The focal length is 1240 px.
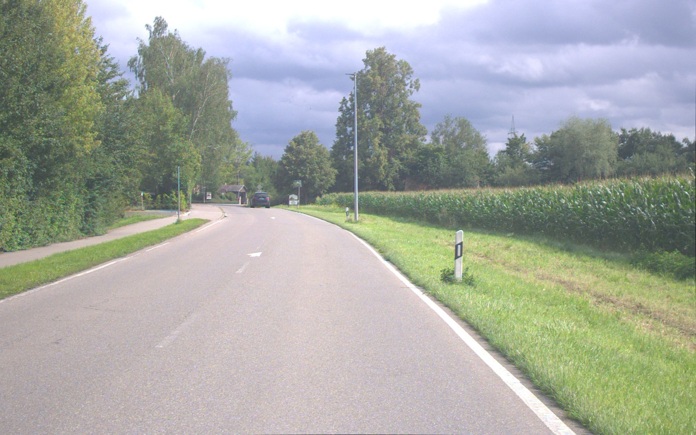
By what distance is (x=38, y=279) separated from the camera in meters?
21.8

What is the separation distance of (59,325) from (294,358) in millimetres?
4091

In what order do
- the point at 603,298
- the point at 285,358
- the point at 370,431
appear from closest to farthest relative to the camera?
the point at 370,431 → the point at 285,358 → the point at 603,298

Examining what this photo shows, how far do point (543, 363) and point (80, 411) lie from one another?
4.04 meters

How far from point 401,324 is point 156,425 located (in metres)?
6.78

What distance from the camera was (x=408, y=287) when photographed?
67.3 feet

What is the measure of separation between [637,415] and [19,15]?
35058mm

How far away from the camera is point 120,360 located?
1130 centimetres

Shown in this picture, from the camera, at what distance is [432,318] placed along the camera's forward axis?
610 inches

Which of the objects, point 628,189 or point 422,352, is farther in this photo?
point 628,189

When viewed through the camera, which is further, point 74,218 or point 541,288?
point 74,218

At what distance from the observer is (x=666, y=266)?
2657 centimetres

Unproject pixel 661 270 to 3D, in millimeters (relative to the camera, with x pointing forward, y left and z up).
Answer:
(26467, -6736, -1219)

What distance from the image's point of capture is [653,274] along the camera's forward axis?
25538 mm

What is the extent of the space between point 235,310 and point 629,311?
535cm

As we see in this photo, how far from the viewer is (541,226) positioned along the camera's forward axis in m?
48.6

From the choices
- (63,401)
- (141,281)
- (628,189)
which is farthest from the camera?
(628,189)

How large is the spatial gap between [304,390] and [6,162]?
1137 inches

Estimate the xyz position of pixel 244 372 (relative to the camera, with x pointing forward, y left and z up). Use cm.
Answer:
(1063, 87, -135)

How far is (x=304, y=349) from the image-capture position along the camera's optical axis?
12.2 metres

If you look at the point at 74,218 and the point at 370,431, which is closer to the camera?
the point at 370,431

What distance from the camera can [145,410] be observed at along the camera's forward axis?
8.75 meters

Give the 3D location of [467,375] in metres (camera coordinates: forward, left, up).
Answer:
(10.49, -1.03, -1.36)
